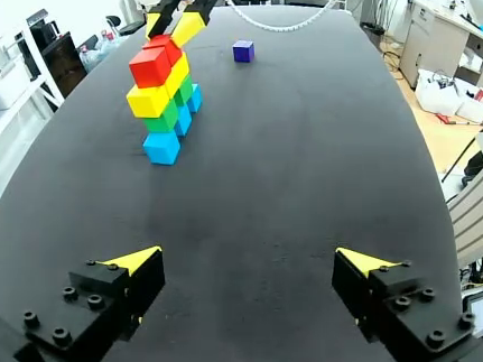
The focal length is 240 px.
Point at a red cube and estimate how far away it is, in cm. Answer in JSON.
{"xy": [150, 67], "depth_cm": 19.7}
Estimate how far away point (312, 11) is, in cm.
60.7
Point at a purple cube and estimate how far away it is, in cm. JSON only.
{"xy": [242, 48], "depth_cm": 38.1}
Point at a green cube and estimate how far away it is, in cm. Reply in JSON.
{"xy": [163, 123], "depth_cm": 24.2}
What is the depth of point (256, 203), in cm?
23.0
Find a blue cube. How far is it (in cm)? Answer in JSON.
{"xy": [160, 146], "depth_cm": 24.4}
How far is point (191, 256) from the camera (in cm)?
19.9
